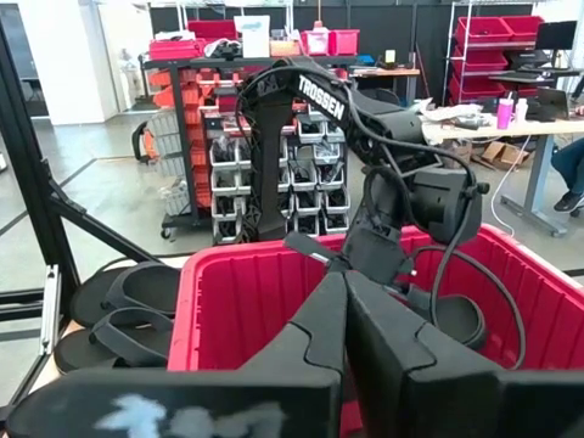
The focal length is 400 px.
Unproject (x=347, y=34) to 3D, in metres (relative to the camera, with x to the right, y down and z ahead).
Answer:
(0.289, -0.961, 2.039)

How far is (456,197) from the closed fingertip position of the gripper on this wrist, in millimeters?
319

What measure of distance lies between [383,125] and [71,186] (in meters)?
3.99

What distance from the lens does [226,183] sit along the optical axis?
2426mm

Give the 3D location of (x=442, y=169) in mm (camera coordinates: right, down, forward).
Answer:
(161, -53, 417)

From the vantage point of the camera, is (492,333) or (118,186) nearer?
(492,333)

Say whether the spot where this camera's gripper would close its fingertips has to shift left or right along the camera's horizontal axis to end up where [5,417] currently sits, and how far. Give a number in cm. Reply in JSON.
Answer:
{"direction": "left", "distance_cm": 39.0}

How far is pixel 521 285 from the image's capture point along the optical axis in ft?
1.58

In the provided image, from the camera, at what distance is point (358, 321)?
3.27 inches

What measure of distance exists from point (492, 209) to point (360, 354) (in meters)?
3.42

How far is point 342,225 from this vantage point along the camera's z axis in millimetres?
2550

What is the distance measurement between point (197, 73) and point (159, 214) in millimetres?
1229

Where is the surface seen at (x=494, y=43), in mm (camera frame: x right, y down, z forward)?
(2160, -1875, 4104)

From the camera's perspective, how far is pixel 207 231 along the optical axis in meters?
2.77

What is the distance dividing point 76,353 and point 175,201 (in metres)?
2.33

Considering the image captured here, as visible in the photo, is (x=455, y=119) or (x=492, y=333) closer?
(x=492, y=333)

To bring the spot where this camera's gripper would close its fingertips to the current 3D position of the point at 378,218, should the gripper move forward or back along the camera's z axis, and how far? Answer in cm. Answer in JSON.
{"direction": "forward", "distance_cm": 33.1}

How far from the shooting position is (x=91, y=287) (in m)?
0.69

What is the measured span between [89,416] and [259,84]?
1.919ft

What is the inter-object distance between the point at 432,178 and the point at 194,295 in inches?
11.35

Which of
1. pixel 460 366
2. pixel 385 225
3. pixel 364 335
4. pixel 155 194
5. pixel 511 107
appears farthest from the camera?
pixel 155 194

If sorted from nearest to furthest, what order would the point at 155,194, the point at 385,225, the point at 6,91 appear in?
the point at 385,225 < the point at 6,91 < the point at 155,194

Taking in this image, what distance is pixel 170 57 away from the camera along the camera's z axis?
2312mm

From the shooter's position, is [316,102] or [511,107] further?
[511,107]

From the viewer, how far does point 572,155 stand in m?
2.62

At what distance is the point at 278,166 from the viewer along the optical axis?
684 mm

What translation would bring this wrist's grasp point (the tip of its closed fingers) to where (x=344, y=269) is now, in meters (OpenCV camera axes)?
(0.046, 0.038, 0.333)
